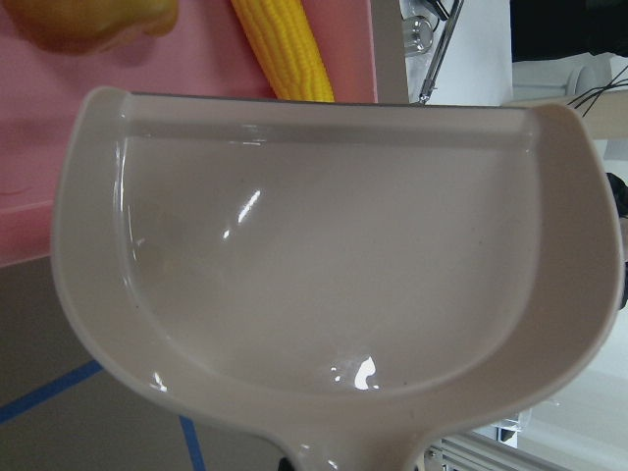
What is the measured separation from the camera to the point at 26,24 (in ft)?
0.839

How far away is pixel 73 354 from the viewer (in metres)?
0.300

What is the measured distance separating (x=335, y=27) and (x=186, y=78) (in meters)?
0.122

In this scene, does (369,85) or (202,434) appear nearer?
(369,85)

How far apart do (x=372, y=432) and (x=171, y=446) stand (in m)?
0.237

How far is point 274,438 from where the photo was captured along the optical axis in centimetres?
18.5

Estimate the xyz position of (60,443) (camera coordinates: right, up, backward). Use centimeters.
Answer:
(-16.8, -13.5, -30.0)

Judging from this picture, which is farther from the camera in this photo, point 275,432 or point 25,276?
point 25,276

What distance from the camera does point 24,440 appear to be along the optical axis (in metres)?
0.283

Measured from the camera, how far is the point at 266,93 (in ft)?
1.302

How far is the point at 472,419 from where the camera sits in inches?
7.71

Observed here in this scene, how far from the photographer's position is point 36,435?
0.946ft

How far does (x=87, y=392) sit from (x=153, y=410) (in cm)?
5.7

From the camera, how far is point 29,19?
254mm

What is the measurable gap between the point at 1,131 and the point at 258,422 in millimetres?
214

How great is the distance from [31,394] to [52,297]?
0.061 m

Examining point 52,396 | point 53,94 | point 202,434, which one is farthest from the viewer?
point 202,434

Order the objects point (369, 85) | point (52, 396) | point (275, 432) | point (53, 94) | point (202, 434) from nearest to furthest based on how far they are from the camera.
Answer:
point (275, 432) → point (53, 94) → point (52, 396) → point (369, 85) → point (202, 434)

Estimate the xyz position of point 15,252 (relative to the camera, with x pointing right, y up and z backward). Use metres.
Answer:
(-0.125, -0.006, -0.190)

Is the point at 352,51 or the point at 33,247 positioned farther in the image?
the point at 352,51

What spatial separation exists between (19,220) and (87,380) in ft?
0.402

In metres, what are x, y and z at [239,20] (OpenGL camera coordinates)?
(-0.060, 0.176, -0.368)

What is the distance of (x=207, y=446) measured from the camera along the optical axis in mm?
393
